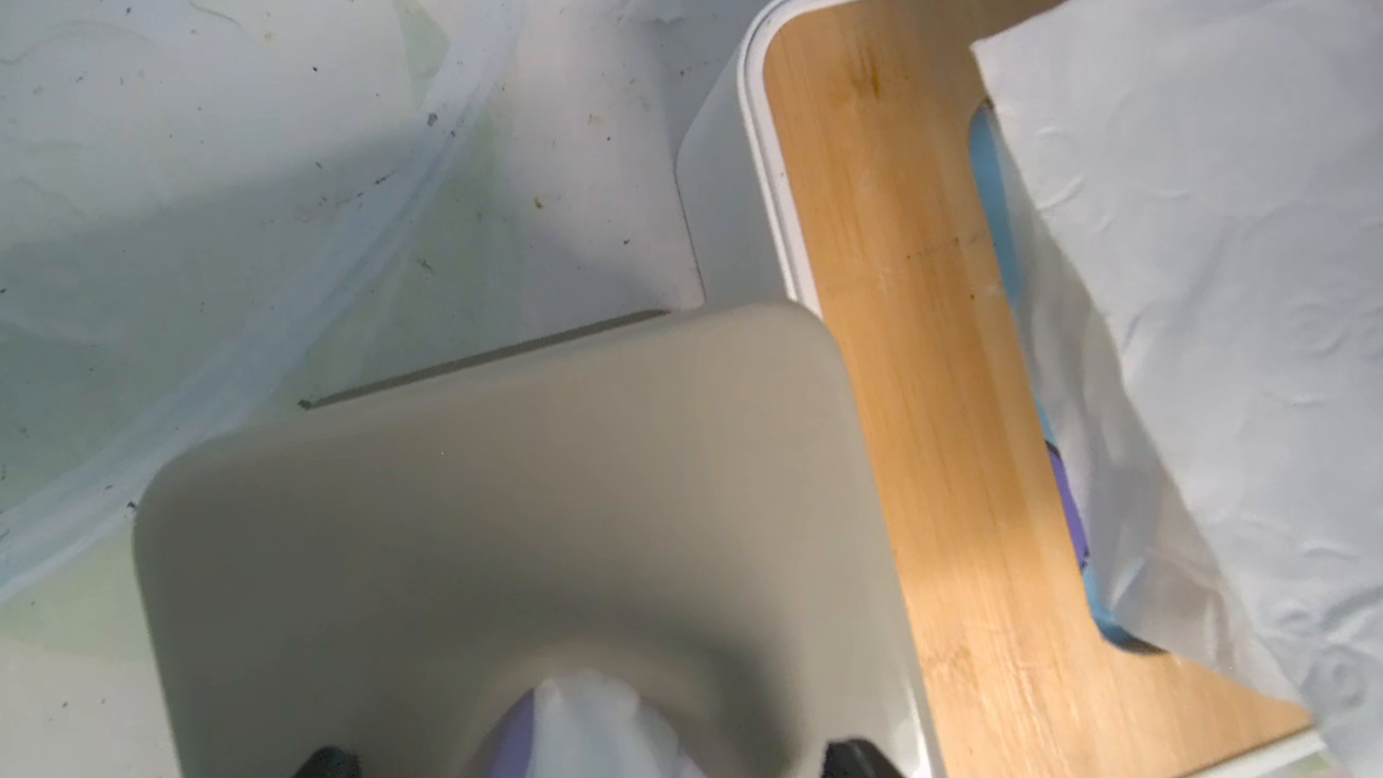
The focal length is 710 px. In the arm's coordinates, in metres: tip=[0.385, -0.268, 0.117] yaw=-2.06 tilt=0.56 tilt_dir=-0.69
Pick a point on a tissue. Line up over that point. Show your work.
Tissue: pixel (1280, 337)
Where the gripper would land: (546, 578)
Gap right in the image: about 0.103 m
Gap up in the image: about 0.053 m
Image right, in the arm's axes = (cos(yaw), sin(yaw)) = (cos(-2.06), sin(-2.06)) = (-0.470, -0.883)
Image up, in the arm's axes = (-sin(yaw), cos(yaw)) = (0.883, -0.470)
Move = gap right * image right + gap up * image up = 0.103 * (-0.470, -0.883) + 0.053 * (0.883, -0.470) = (-0.002, -0.116) m
Goal = tip + move = (0.385, -0.268) + (-0.002, -0.116) = (0.383, -0.384) m
Length of the move = sqrt((-0.002)^2 + (-0.116)^2) = 0.116 m
Lined up already (within 0.02 m)? 0.116 >= 0.02, so no
